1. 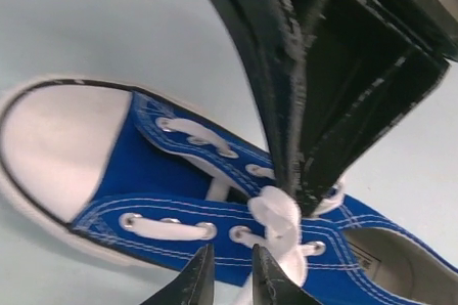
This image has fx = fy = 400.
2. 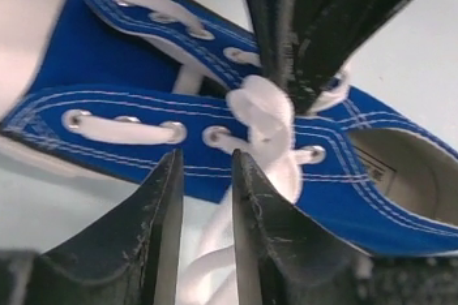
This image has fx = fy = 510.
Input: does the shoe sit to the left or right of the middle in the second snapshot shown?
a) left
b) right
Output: a)
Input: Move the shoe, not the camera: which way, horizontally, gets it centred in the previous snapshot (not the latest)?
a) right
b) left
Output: a)
